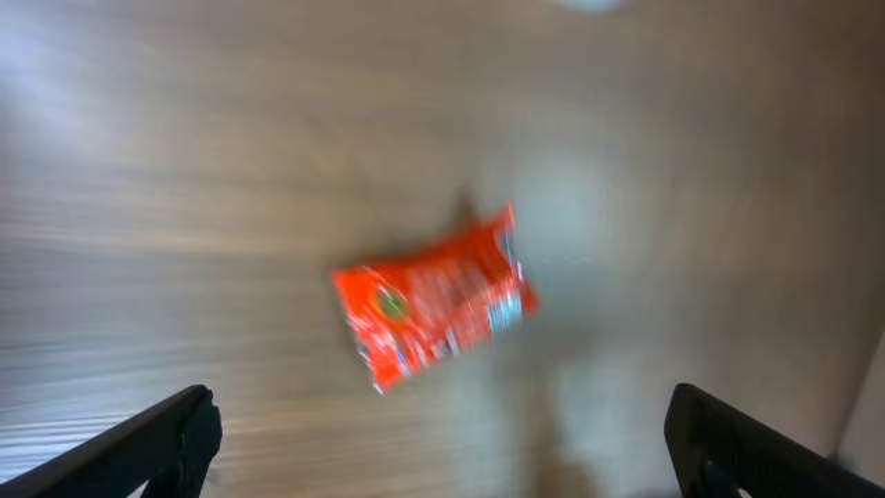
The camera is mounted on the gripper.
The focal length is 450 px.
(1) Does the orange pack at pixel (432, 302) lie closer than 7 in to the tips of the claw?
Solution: nope
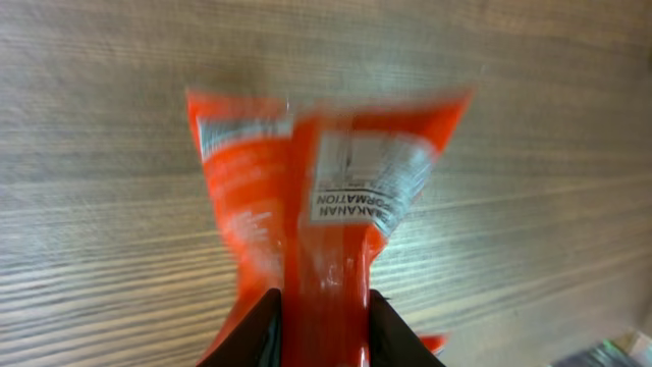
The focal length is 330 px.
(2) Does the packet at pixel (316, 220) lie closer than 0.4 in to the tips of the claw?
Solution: nope
